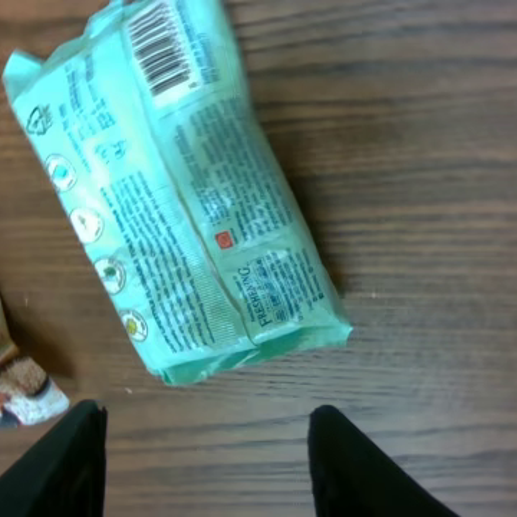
1. Does pushing the gripper 4 centimetres ahead make its fingertips overshoot the green packet? Write 1 for yes and 0 for no.
0
2. If the fingertips moved straight toward the barcode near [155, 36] and could travel 5 centimetres, would they reach it? Write 1 for yes and 0 for no.
0
3. Give the horizontal direction the green packet has to move in to be centred in the image.
right
